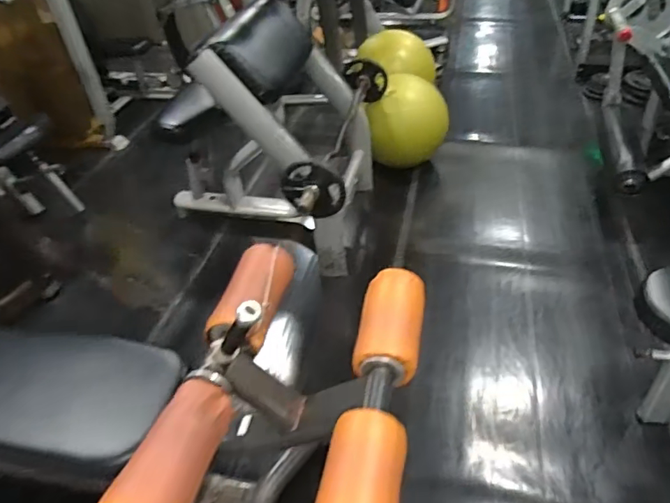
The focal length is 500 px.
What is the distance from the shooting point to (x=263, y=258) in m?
1.101

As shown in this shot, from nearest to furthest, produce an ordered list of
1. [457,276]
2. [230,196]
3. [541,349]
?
[541,349] → [457,276] → [230,196]

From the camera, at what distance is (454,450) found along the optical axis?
4.952 feet

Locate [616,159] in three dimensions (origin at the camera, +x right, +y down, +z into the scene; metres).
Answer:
(1.213, -0.399, 2.043)

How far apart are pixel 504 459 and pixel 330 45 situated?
2075mm

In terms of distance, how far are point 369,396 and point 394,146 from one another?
1629mm

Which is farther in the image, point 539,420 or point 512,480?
point 539,420

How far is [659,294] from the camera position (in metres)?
1.229

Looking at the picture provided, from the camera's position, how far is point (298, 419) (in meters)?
1.043

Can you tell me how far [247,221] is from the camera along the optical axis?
2.225 metres

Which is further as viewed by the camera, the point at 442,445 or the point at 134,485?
the point at 442,445

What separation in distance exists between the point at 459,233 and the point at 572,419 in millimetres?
993

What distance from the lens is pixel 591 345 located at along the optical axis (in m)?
1.672

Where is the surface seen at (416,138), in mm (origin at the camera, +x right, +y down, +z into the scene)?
(408, -559, 2383)

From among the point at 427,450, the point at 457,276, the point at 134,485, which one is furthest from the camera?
the point at 457,276

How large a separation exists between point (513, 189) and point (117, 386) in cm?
181.4

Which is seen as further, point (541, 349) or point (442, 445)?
point (541, 349)

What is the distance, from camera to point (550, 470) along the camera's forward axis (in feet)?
4.763

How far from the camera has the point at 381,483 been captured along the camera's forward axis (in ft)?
2.654

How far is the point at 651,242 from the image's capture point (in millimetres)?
1995

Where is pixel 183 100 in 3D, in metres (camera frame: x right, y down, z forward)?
(-0.623, -0.631, 2.045)

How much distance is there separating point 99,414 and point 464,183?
183.3 centimetres

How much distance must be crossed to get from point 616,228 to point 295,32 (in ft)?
5.275
